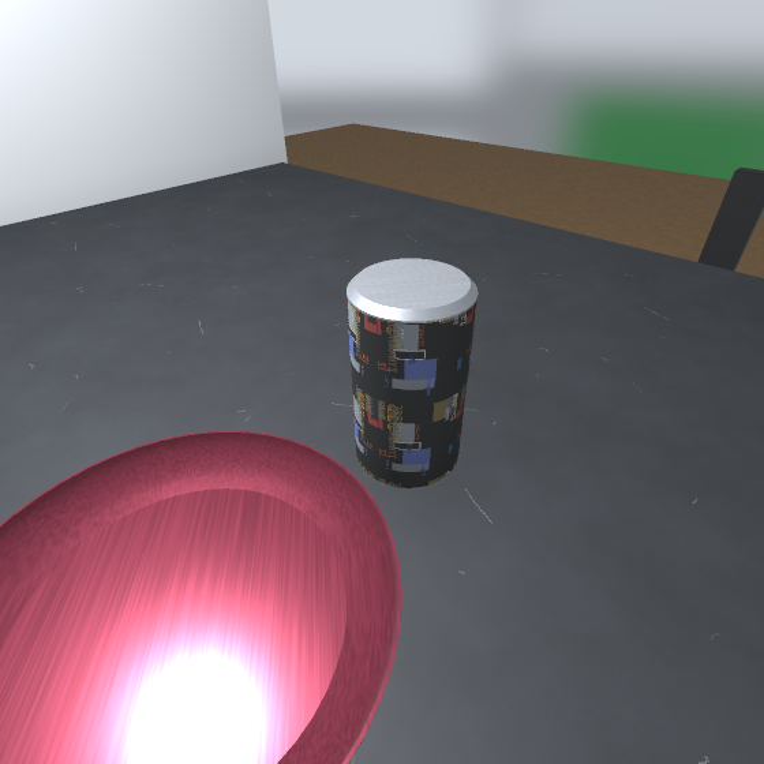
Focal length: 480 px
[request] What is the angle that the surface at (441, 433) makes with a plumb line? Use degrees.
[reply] 0
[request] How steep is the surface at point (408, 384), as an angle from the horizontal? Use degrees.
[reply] 90
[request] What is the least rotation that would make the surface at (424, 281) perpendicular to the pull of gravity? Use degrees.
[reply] 0
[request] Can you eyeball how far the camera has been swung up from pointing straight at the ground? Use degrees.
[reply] 53
